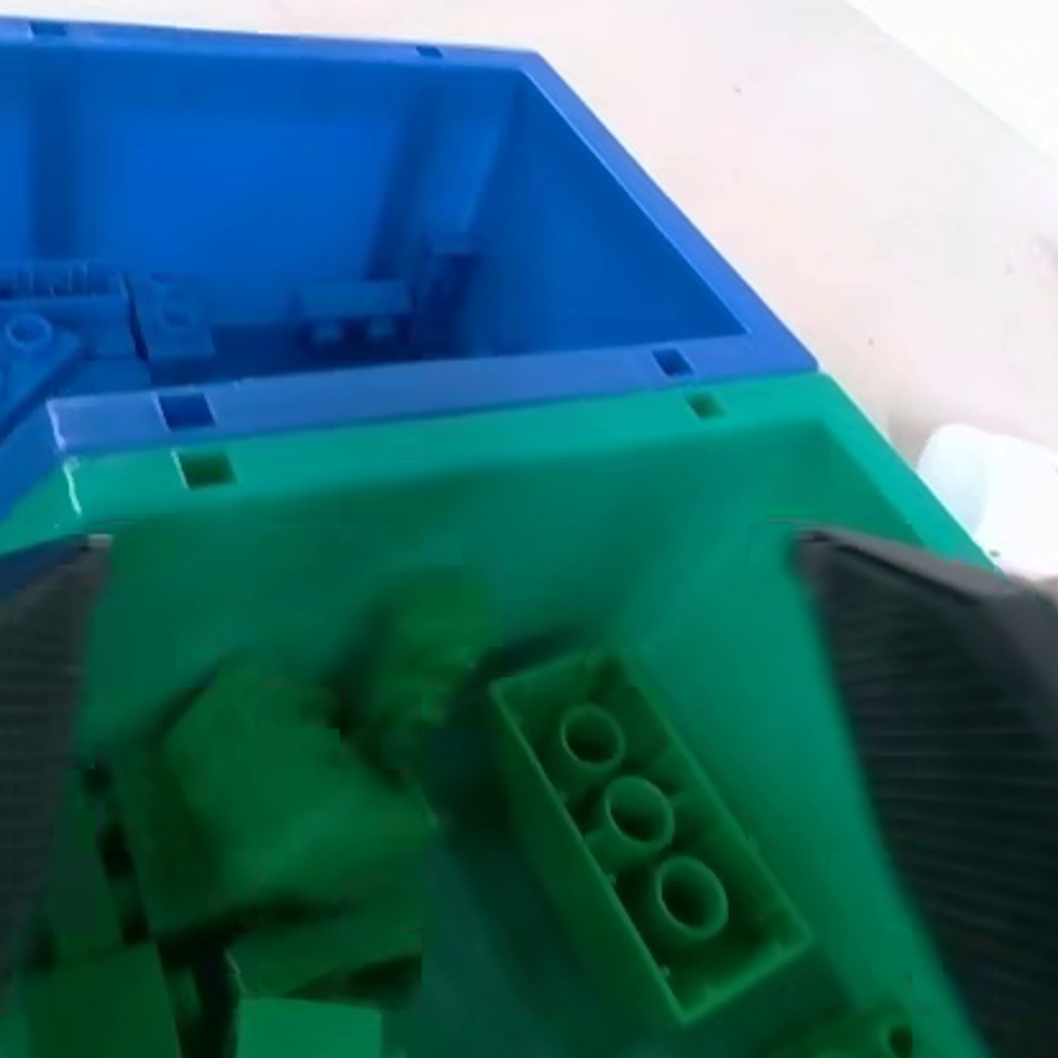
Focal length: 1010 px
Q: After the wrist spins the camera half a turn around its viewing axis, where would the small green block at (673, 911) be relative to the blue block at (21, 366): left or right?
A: left
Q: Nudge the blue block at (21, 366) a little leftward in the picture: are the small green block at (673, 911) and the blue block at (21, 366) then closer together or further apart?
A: further apart
